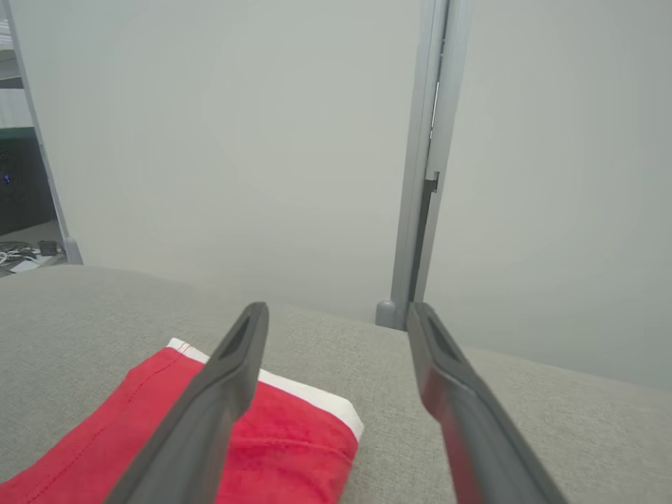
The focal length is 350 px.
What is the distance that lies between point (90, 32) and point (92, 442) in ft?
3.027

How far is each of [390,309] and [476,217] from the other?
0.243m

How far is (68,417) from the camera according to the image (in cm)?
23.4

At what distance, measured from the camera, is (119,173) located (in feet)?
2.838

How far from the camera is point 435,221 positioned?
24.69 inches

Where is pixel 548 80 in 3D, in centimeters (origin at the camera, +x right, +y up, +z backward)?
(30.1, 24.3, -50.6)

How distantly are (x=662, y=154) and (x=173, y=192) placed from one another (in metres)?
0.905

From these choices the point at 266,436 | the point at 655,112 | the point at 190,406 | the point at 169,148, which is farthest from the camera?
the point at 169,148

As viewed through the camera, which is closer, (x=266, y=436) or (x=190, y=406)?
(x=190, y=406)

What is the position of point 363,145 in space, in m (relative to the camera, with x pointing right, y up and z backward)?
(0.048, 0.189, -0.633)

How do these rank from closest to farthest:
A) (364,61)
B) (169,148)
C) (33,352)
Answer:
(33,352)
(364,61)
(169,148)

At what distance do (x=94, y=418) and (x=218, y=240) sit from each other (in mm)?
660

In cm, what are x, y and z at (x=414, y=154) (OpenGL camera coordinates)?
(13.4, 16.6, -61.0)

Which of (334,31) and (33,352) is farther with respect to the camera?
(334,31)

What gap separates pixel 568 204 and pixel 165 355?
0.584 meters

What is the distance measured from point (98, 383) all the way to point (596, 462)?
1.250 ft

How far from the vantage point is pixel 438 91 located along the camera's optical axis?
1.873 ft

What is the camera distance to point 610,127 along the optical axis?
0.493 meters

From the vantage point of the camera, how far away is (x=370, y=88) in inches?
23.65

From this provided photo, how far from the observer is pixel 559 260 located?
567mm

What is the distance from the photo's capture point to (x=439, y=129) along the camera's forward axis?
0.584 m

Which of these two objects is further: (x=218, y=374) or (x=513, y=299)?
(x=513, y=299)

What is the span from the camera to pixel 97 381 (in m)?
0.272
